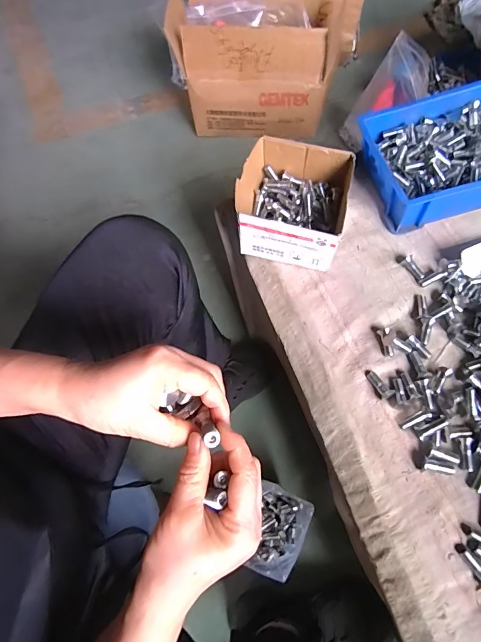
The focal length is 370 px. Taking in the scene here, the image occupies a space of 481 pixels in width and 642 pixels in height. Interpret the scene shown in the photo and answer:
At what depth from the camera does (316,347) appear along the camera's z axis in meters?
0.460

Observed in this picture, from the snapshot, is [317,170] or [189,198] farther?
[189,198]

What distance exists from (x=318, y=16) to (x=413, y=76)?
1.149ft

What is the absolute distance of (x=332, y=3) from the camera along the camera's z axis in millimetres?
970

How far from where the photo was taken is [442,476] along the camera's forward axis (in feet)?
1.284

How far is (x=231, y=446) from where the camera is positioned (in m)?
0.260

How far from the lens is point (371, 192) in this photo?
0.563 metres

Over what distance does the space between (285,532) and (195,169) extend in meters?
0.901

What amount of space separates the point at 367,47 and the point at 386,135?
3.376 ft

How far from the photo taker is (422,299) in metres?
0.474

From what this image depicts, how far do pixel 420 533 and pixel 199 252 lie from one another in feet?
2.409

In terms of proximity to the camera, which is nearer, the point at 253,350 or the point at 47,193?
the point at 253,350

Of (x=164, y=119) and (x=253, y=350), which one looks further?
(x=164, y=119)

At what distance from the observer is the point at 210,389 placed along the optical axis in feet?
0.904

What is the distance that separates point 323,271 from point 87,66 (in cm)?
137.7

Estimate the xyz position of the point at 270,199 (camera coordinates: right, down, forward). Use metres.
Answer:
(0.047, -0.180, 0.545)

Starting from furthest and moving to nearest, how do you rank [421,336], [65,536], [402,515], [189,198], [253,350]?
1. [189,198]
2. [253,350]
3. [421,336]
4. [402,515]
5. [65,536]

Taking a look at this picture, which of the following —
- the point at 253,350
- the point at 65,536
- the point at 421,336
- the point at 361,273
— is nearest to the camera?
the point at 65,536

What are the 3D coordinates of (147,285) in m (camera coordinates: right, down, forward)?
(-0.102, -0.039, 0.423)

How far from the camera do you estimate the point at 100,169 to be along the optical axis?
3.537ft

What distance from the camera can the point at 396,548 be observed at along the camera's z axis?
1.216 feet

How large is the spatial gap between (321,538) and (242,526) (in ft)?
1.629

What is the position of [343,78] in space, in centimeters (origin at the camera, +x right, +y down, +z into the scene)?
(35.3, -81.6, 121.6)
